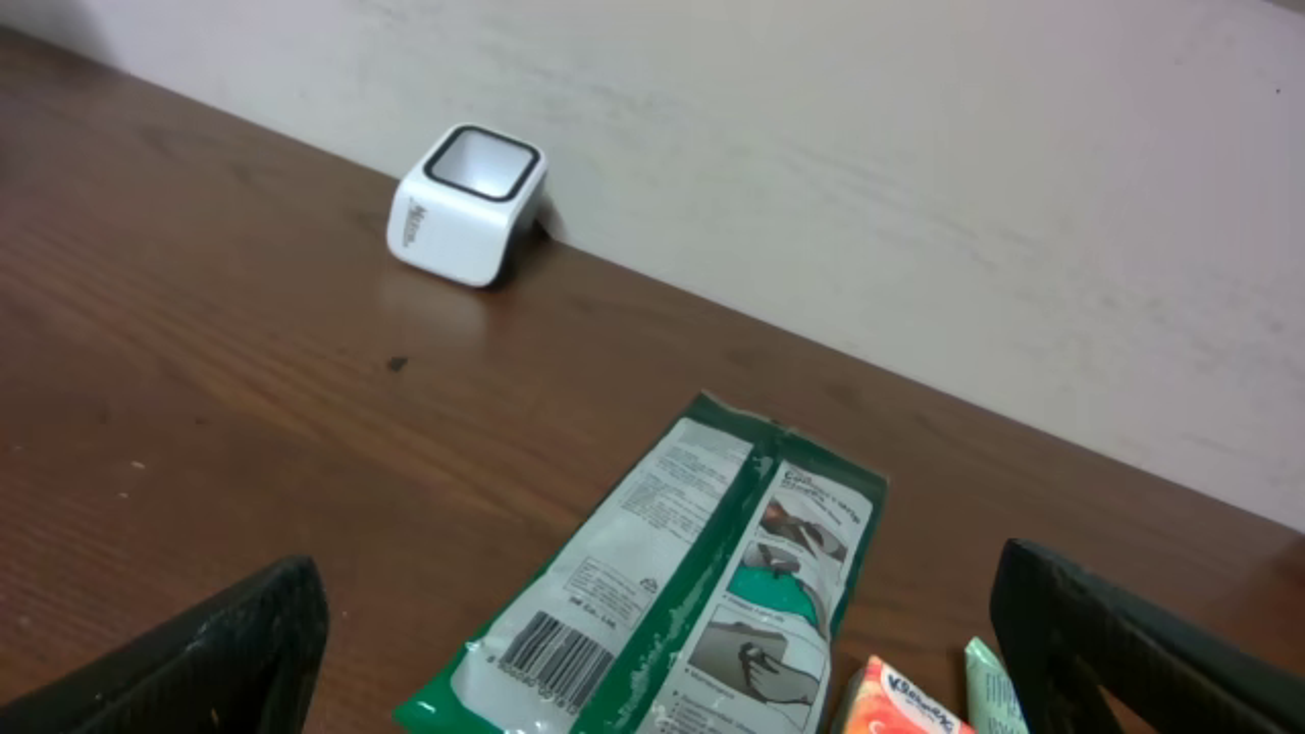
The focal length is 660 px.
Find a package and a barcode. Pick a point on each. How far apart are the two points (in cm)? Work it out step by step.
Package: at (663, 635), depth ≈ 27.7 cm
Barcode: at (555, 659), depth ≈ 25.3 cm
Difference across the image ≈ 4.2 cm
Depth difference = 27.7 - 25.3 = 2.4 cm
Distance = sqrt(difference across the image^2 + depth difference^2) = sqrt(4.2^2 + 2.4^2) = 4.8 cm
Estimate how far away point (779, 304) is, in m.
0.606
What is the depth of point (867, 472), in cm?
44.3
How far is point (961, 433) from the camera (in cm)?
55.6
